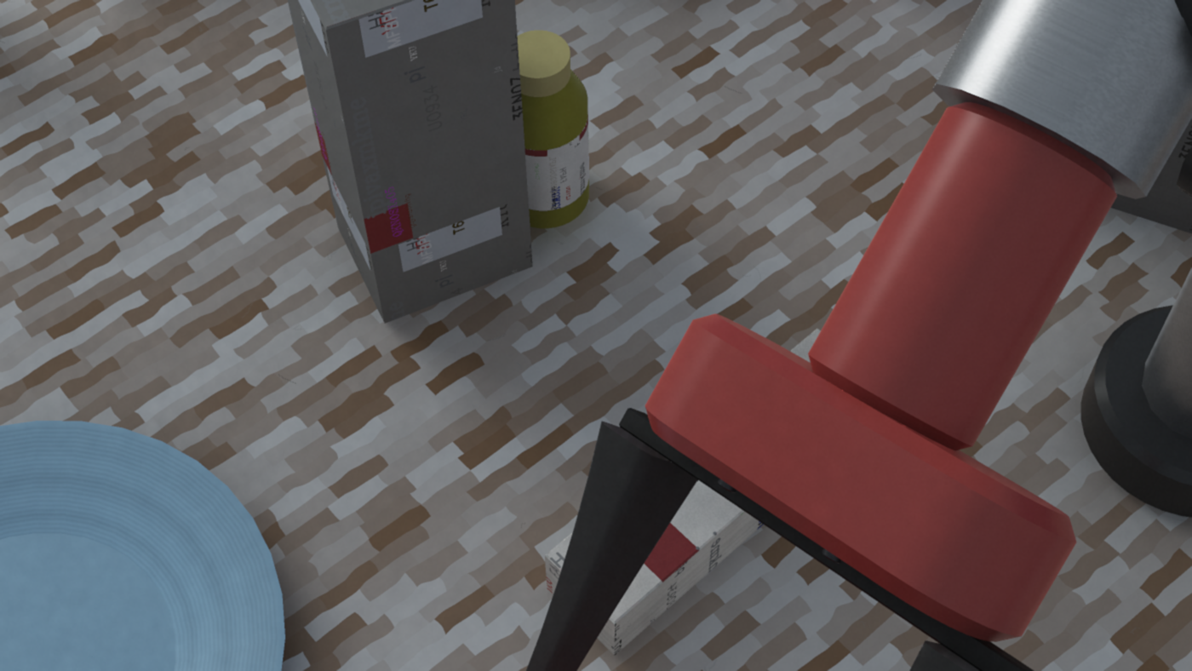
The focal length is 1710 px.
What is the distance between the camera and point (317, 633)? Round it. Tell me briefly.
=> I'd estimate 29 inches.
What is the distance between the camera and point (345, 14)? Round it. Tell me briefly.
=> I'd estimate 26 inches.
What is the distance between the camera and point (1178, 311)? Round it. Tell me briefly.
=> I'd estimate 28 inches.
What is the distance between the camera and point (997, 54)? Round it. Tell me briefly.
=> I'd estimate 16 inches.
